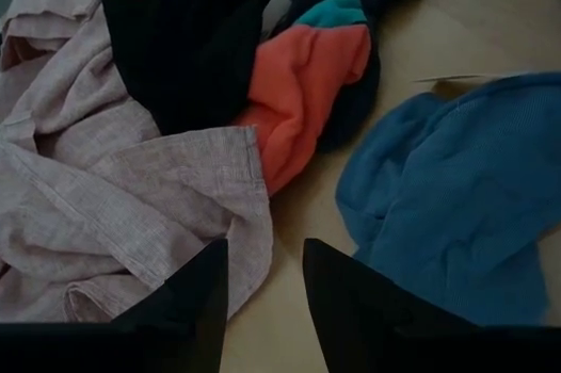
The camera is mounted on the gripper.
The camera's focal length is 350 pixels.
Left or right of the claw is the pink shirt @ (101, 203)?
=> left
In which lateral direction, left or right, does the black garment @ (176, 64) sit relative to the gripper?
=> left
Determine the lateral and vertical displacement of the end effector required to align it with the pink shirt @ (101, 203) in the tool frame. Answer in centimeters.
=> left by 9.3 and down by 2.5
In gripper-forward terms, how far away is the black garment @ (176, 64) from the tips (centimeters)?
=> 13.6
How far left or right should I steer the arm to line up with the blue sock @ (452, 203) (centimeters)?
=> right by 8.7
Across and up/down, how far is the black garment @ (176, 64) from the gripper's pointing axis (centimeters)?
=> left by 4.7 and up by 5.6
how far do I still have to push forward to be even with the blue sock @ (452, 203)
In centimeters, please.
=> 4.7
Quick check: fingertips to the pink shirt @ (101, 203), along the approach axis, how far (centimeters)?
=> 10.3
